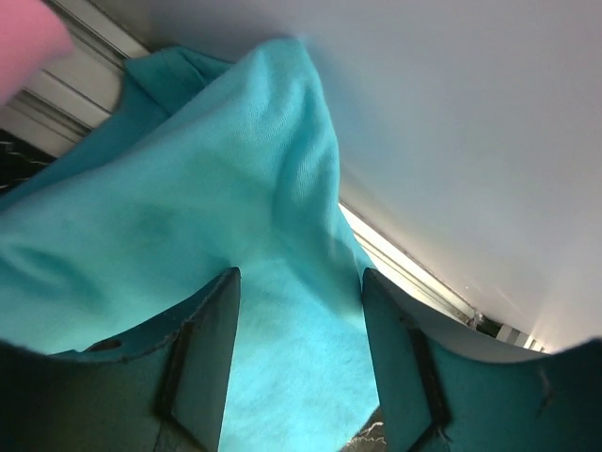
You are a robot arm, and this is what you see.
Roughly how far is the spot at pixel (x=408, y=397) from the spot at pixel (x=277, y=236) in the actual scene? Round it.
The vector from the spot at pixel (x=408, y=397) to the spot at pixel (x=277, y=236) has a length of 8 cm.
Kindly provide the distance between the spot at pixel (x=250, y=270) and the spot at pixel (x=294, y=310). Round it.
Taking depth into account, the spot at pixel (x=250, y=270) and the spot at pixel (x=294, y=310) are 3 cm apart.
Can you estimate how far the spot at pixel (x=508, y=419) is from the spot at pixel (x=93, y=216)? Round it.
The distance from the spot at pixel (x=93, y=216) to the spot at pixel (x=508, y=419) is 12 cm.
Along the camera's viewing axis, how much farther is the spot at pixel (x=250, y=270) than the spot at pixel (x=508, y=419)? Round it.
The range offset of the spot at pixel (x=250, y=270) beyond the spot at pixel (x=508, y=419) is 10 cm.
I'd like the distance from the camera to the spot at pixel (x=408, y=397). Round it.
The picture puts the spot at pixel (x=408, y=397) at a depth of 9 cm.
What margin of depth does the spot at pixel (x=356, y=318) have over the spot at pixel (x=93, y=216)? Round it.
Depth-wise, the spot at pixel (x=356, y=318) exceeds the spot at pixel (x=93, y=216) by 5 cm.
